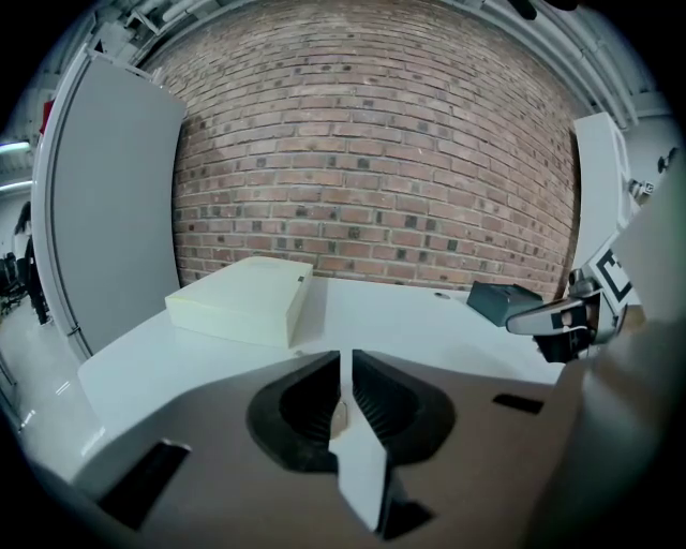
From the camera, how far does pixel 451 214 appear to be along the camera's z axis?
0.51m

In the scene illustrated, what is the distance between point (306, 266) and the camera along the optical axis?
1.608 feet

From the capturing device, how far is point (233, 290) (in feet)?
0.91

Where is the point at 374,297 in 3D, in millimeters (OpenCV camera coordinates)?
(93, 68, 465)

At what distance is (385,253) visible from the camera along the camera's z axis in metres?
0.57

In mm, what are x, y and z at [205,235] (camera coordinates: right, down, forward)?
(-602, -170, 575)

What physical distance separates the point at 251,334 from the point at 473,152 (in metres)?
0.87

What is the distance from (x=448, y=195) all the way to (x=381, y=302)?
18.00 inches

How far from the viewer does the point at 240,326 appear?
0.736ft

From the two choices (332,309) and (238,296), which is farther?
(332,309)

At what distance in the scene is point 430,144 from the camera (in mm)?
436

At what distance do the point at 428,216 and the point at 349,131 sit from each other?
1.311 ft

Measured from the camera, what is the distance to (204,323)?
22.1 centimetres

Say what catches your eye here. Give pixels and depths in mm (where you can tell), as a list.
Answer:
- brick wall (374, 162): 474 mm
- clip (338, 413)

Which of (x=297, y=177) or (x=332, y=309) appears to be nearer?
(x=332, y=309)

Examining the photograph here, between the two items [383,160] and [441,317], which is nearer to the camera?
[441,317]

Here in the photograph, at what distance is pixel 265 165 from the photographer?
0.49 meters

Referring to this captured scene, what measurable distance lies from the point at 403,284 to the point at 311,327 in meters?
0.42
